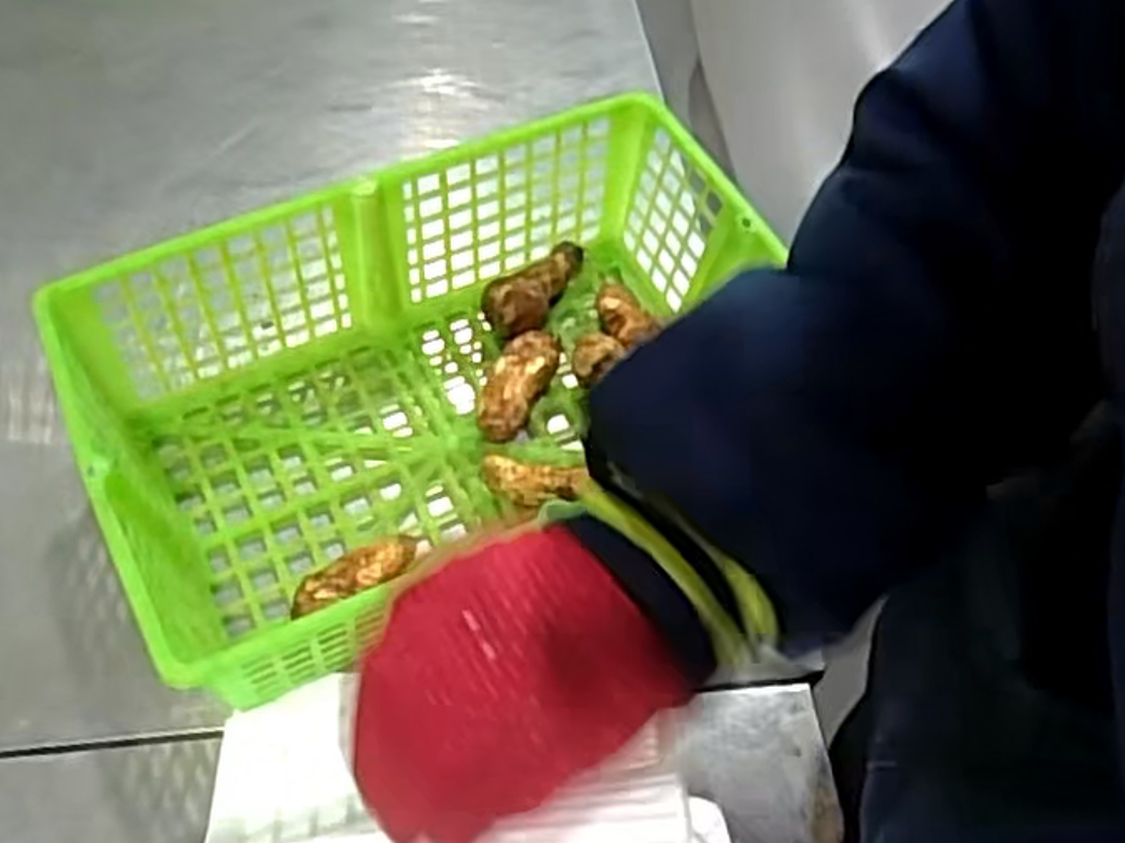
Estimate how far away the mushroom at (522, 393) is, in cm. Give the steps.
Endpoints: (545, 330), (486, 440)
Real span ≈ 6.8 cm
Span in pixels = √((545 − 486)² + (440 − 330)²) = 125 px
Focal length ≈ 1080 px
Distance = focal length × real span / span in pixels = 1080 × 6.8 / 125 = 58.8 cm
